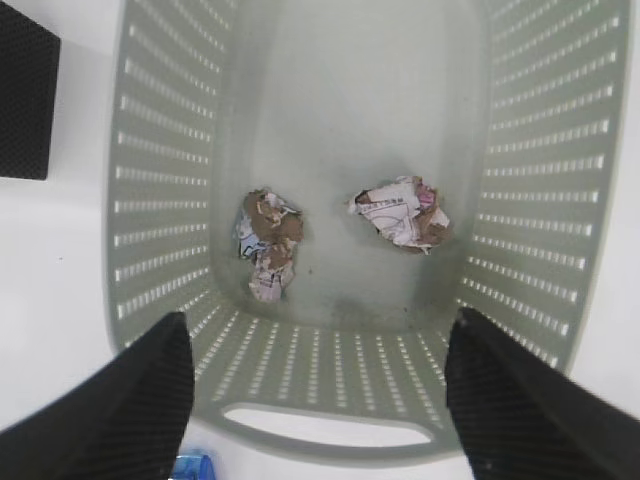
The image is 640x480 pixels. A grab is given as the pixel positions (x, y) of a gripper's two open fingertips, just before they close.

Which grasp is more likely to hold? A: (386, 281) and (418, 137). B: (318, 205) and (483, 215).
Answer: A

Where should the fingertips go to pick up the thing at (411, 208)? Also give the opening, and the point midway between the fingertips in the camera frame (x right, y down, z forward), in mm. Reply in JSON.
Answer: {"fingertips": [[389, 291], [411, 128]], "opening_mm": 77, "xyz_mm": [37, -5, 232]}

